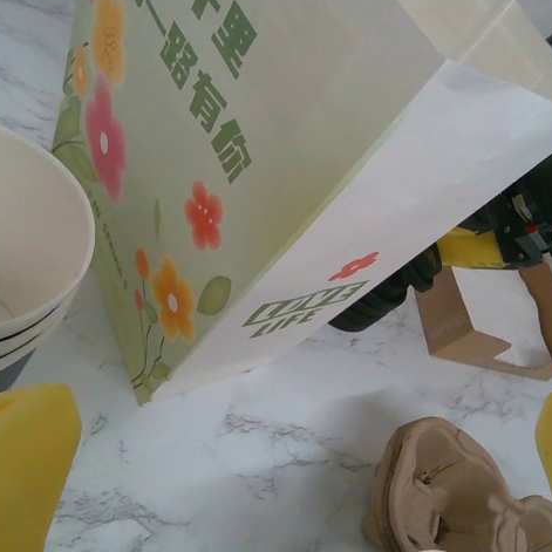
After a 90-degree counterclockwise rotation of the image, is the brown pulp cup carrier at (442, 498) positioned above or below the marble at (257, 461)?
Above
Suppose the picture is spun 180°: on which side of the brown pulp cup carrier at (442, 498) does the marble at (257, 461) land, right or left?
Right
